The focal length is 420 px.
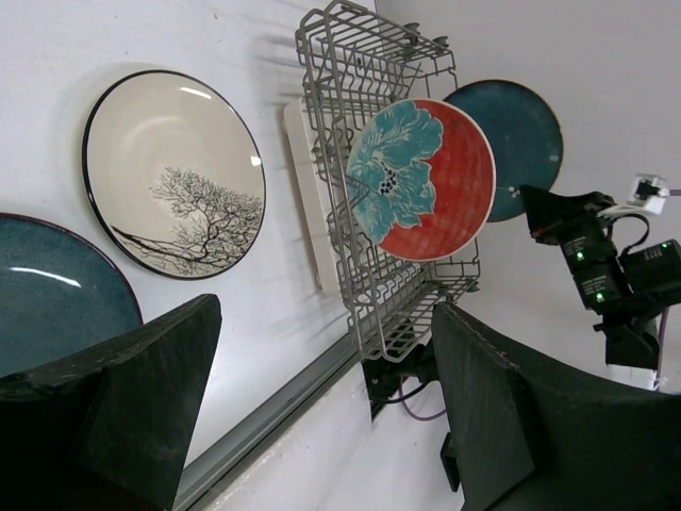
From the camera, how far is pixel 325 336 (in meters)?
0.650

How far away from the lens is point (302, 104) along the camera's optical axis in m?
0.551

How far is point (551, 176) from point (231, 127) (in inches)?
18.22

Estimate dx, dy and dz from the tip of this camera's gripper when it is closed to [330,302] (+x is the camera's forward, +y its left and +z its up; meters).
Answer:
(0.514, 0.010, -0.052)

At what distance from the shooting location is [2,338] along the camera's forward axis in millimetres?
307

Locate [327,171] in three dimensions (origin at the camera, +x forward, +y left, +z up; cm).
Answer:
(57.5, 1.8, 12.0)

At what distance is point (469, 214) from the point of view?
539 mm

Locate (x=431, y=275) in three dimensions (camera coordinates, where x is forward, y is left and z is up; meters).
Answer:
(0.910, -0.198, -0.034)

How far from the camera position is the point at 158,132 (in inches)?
16.80

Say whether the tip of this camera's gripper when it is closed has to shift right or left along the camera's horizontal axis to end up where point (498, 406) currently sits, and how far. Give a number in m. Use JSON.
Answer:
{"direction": "right", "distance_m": 0.039}

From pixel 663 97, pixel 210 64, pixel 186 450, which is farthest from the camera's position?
pixel 663 97

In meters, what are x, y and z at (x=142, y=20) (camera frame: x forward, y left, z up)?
(0.418, 0.201, 0.241)

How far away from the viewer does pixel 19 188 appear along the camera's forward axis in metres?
0.326

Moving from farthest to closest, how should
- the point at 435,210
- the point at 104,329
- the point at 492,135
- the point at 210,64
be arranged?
1. the point at 492,135
2. the point at 435,210
3. the point at 210,64
4. the point at 104,329

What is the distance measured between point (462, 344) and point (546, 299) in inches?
35.34

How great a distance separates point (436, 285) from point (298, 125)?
0.474 metres

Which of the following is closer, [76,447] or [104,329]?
[76,447]

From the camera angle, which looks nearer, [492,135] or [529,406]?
[529,406]

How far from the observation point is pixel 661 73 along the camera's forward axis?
69.8cm

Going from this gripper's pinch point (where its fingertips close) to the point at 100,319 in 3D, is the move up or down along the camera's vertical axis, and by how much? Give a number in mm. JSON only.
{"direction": "down", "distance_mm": 35}

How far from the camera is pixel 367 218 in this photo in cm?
62.5

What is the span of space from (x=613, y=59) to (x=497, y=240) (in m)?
0.391

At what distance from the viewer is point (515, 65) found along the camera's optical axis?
0.812 metres

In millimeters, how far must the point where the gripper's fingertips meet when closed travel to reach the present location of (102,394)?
82

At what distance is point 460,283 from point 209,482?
1.935ft

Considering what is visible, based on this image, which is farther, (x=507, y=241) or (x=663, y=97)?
(x=507, y=241)

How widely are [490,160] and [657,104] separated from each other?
1.457 ft
